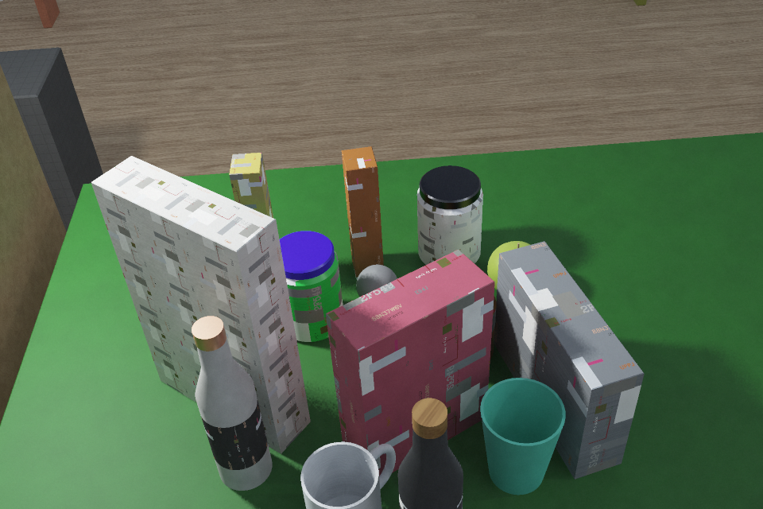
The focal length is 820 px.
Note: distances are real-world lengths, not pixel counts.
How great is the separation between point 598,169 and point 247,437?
0.75 metres

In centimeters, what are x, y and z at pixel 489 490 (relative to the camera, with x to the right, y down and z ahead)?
(11.7, 25.6, 89.6)

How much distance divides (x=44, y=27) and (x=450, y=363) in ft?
10.29

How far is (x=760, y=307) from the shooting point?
107.8 cm

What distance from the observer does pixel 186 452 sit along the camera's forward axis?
0.95 metres

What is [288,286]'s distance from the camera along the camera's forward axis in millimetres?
1001

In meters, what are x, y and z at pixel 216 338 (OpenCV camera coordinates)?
(-0.155, 0.079, 0.772)

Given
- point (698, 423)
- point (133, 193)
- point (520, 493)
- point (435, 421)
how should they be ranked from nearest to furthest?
point (435, 421) < point (133, 193) < point (520, 493) < point (698, 423)

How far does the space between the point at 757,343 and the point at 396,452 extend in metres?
0.49

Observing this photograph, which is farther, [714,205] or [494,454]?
[714,205]

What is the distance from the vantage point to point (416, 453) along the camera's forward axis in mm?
716

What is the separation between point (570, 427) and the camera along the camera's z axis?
2.868 feet

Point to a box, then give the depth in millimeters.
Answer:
[412,353], 810 millimeters

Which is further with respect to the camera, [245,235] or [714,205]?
[714,205]

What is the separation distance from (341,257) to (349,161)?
19.2cm

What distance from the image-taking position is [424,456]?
2.330ft

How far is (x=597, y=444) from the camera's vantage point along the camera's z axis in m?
0.87

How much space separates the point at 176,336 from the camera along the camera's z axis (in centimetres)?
92.3
